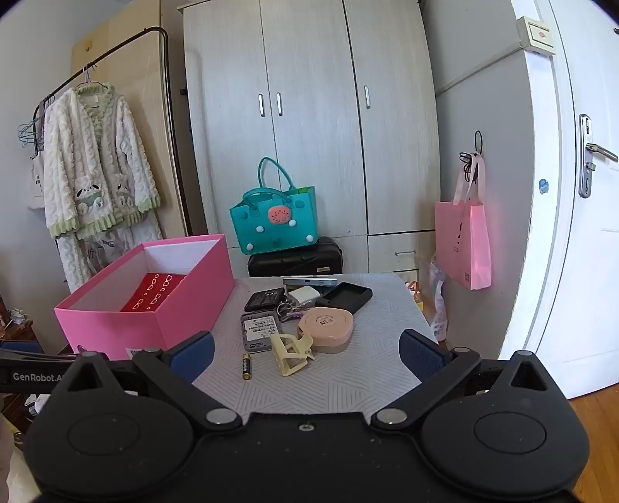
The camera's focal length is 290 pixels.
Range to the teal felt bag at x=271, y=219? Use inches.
40.4
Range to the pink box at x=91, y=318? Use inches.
11.3
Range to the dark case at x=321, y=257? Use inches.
42.1
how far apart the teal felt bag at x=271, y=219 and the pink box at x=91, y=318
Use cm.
79.1
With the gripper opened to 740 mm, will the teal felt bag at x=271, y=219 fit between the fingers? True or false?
True
